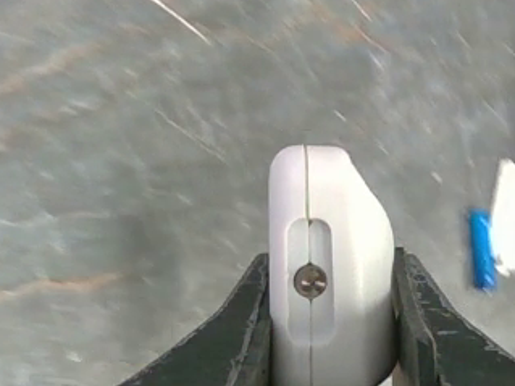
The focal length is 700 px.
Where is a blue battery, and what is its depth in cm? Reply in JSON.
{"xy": [478, 222], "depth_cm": 37.7}
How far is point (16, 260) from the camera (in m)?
0.29
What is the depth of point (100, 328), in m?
0.30
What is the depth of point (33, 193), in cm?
29.5
